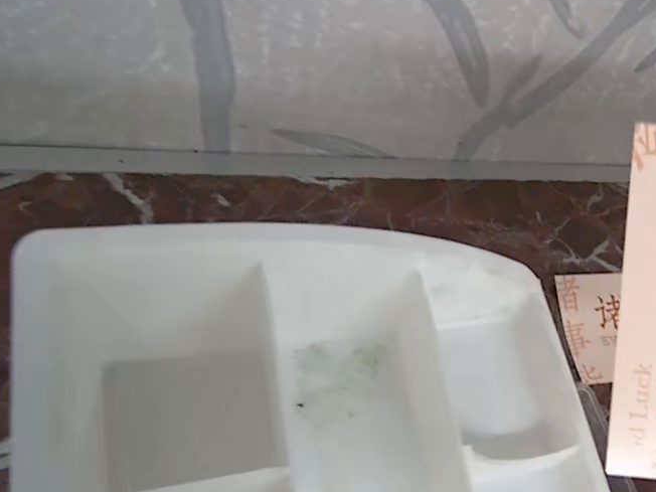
- extra depth of the spot at pixel (422, 189) over the spot at pixel (228, 342): 32.3 centimeters
- the spot at pixel (49, 161) depth (from camera): 55.9 centimeters
- the spot at pixel (49, 161) to the spot at pixel (238, 141) dist: 12.8 centimeters
